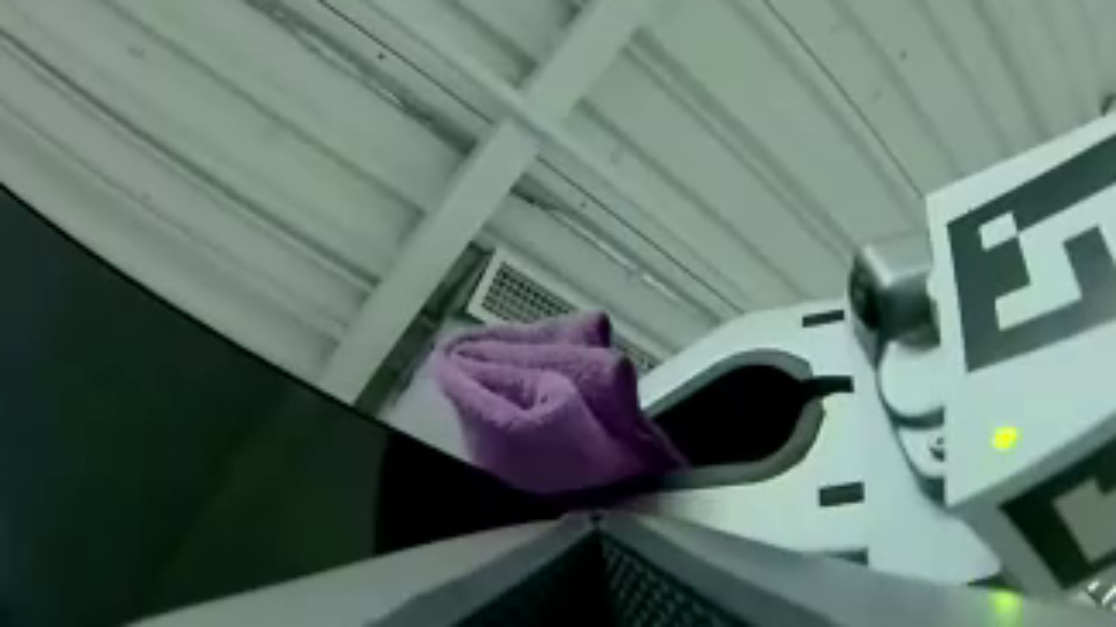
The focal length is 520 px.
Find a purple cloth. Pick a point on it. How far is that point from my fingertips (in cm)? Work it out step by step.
Where the fingertips would meet: at (619, 496), depth: about 11.0 cm
Purple cloth: at (549, 404), depth: about 13.7 cm
Forward = object depth - fingertip depth = 13.7 - 11.0 = 2.7 cm
Right of the fingertips: about -1.7 cm
Down from the fingertips: about -1.4 cm
Straight-line distance = sqrt(forward^2 + right^2 + down^2) = sqrt(2.7^2 + (-1.7)^2 + (-1.4)^2) = 3.5 cm
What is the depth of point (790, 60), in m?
1.330
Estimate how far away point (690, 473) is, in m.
0.148
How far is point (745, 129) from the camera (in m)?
1.387
